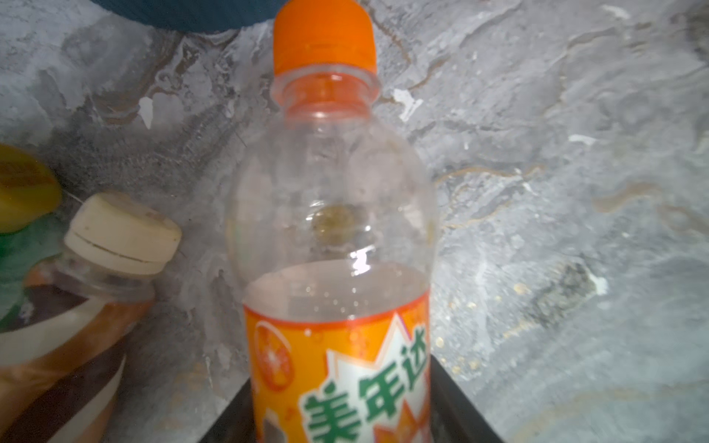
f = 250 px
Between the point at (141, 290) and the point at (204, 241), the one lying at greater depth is the point at (204, 241).
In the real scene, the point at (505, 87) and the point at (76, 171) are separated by 7.9 inches, point to point.
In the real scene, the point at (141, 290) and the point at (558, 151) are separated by 7.4 inches, point to point.
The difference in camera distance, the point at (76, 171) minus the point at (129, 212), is 1.0 inches.
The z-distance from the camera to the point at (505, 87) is 4.5 inches.
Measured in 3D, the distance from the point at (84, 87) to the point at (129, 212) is 2.9 inches.
